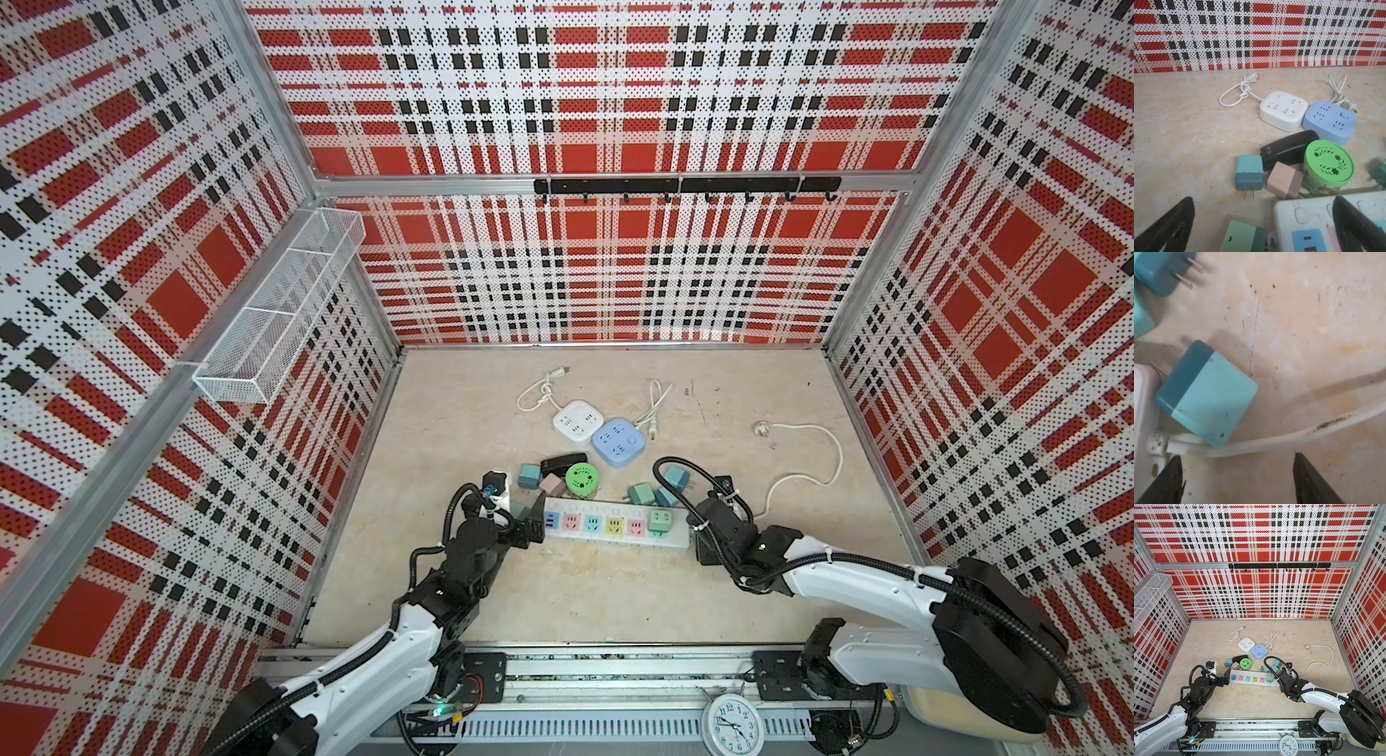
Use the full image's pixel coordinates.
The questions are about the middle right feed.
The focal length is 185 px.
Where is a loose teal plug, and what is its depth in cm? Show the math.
Pixel: (1206, 392)
Edge pixels: (1173, 369), (1241, 418)
Apparent size = √((1241 - 1173)² + (418 - 369)²) = 84 px
True size ≈ 4.4 cm
Depth = focal length × true size / apparent size = 185 × 4.4 / 84 = 9.7 cm
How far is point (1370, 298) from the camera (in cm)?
14.1
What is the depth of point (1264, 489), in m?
0.12
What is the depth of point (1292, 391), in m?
0.13
